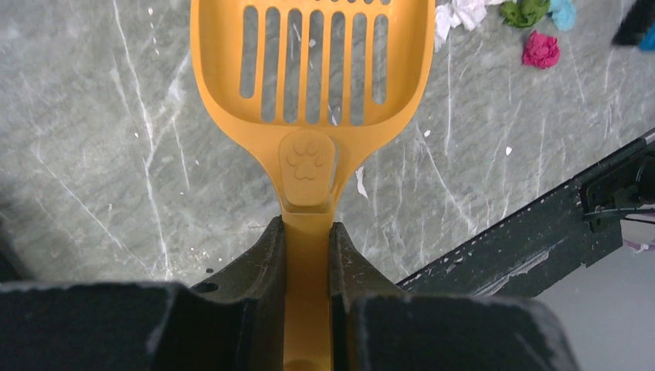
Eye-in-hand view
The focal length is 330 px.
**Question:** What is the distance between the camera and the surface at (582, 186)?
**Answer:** ~40.7 centimeters.

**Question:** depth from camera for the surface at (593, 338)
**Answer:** ~44.3 centimeters.

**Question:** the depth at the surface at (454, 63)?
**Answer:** ~33.2 centimeters.

